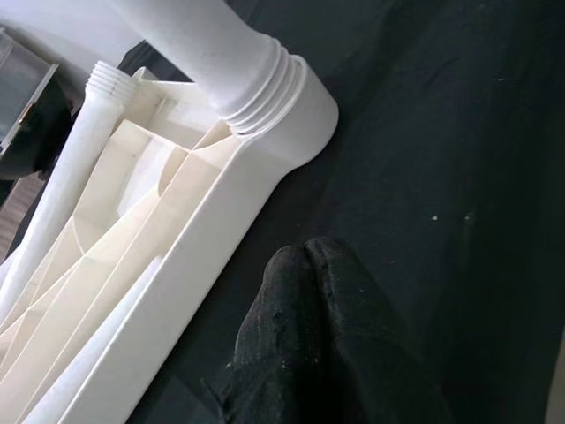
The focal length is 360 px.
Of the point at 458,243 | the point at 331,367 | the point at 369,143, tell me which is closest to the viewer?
the point at 331,367

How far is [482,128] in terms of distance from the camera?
0.525 feet

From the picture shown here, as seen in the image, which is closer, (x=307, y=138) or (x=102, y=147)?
(x=307, y=138)

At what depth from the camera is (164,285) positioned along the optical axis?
192mm

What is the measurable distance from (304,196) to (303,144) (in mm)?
30

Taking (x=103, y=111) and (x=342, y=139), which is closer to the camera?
(x=342, y=139)

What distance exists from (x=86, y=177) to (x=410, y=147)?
0.327 m

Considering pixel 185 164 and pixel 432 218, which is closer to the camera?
pixel 432 218

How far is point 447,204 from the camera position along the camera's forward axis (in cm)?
15.5

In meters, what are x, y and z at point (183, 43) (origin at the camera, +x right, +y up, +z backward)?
(-0.046, 0.074, -0.159)

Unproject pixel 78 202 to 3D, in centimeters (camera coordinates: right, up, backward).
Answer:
(-21.0, 0.9, -36.3)

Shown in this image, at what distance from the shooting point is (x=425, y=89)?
0.186m

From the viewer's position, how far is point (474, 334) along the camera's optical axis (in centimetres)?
13.0

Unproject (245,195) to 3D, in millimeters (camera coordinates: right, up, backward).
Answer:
(-23, 9, -206)

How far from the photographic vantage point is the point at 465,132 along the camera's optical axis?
16.3 cm

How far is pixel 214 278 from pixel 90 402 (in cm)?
8.8

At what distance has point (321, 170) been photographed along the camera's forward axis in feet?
0.682

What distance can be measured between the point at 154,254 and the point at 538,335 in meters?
0.199

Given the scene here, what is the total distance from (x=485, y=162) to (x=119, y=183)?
35.0 centimetres

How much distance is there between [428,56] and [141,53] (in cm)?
59.4

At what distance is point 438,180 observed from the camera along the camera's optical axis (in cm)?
16.1

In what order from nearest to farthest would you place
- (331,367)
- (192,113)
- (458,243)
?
(331,367)
(458,243)
(192,113)

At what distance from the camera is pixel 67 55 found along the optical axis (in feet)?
2.772
